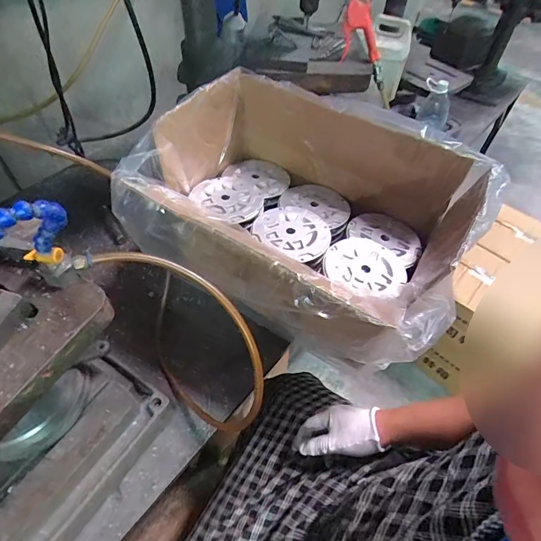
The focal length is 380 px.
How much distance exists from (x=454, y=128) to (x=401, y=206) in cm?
97.6

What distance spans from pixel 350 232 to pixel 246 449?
16.68 inches

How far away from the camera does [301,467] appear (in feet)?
1.916

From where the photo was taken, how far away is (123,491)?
588 millimetres

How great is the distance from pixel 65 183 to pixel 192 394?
0.682 meters

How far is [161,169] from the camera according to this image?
0.636 metres

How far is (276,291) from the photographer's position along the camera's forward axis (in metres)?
0.486

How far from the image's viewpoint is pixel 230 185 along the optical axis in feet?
2.438

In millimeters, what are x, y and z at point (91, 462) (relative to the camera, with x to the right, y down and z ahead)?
(-258, 276, 552)

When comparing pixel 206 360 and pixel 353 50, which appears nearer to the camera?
pixel 206 360

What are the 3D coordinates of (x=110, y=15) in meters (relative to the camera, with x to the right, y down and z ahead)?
(-0.419, -0.669, 1.005)

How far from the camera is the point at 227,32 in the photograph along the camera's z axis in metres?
0.880

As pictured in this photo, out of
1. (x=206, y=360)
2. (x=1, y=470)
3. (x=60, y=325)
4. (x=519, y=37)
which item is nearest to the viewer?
(x=60, y=325)

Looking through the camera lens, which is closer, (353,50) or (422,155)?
(422,155)

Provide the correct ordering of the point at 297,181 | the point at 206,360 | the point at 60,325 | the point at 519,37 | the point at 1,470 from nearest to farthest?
the point at 60,325, the point at 1,470, the point at 206,360, the point at 297,181, the point at 519,37

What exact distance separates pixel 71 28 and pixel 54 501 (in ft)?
3.545

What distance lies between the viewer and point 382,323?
440 mm

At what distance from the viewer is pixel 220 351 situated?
0.752 metres

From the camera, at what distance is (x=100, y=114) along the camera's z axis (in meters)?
1.184

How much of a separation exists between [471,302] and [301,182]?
2.124ft

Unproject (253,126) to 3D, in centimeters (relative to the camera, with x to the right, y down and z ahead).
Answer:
(-3.4, -28.7, 76.3)

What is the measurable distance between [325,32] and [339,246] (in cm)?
53.2

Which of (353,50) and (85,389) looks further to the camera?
(353,50)
